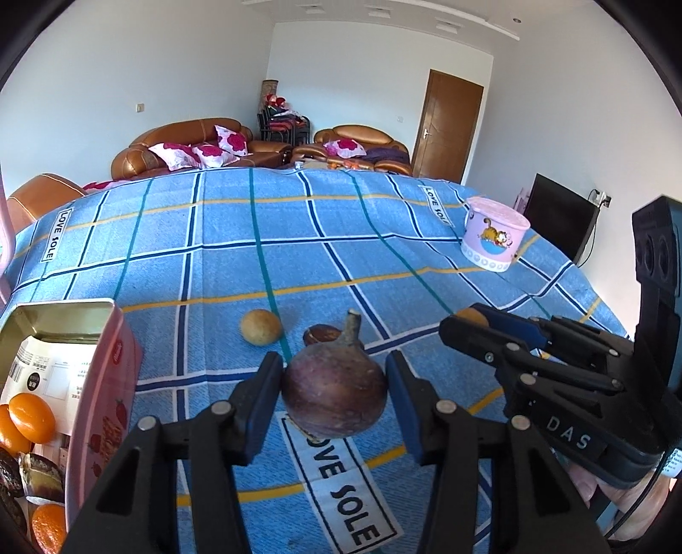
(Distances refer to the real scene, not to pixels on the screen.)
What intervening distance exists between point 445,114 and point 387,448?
4390mm

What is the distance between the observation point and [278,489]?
104 mm

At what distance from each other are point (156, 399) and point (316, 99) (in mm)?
4385

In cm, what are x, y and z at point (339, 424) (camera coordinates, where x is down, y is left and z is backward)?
(5.3, -0.3, -9.5)

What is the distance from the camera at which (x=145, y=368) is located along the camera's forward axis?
5.63 inches

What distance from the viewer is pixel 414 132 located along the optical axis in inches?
131.00

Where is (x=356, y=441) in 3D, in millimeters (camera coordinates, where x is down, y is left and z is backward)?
(87, -13, -133)

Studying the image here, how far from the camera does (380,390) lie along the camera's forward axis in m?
0.10

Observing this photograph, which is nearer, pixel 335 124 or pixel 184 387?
pixel 184 387

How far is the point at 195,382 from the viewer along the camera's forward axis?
0.14m

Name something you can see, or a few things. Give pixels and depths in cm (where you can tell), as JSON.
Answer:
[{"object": "blue checked cloth", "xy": [222, 272], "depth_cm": 23.3}, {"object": "tan round fruit", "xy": [261, 327], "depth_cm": 17.0}, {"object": "round purple fruit", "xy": [335, 396], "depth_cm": 9.6}, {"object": "open pink tin", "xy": [106, 375]}, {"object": "dark brown fruit", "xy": [322, 335], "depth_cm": 16.3}]

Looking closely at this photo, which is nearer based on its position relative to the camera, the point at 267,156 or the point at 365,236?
the point at 365,236

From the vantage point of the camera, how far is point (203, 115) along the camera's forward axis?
2.35m

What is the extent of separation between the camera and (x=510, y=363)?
0.09 meters

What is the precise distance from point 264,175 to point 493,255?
343 millimetres

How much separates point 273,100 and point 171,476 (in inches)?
167.37

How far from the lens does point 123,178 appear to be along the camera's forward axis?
1.47 m

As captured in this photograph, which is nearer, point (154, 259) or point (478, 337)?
point (478, 337)
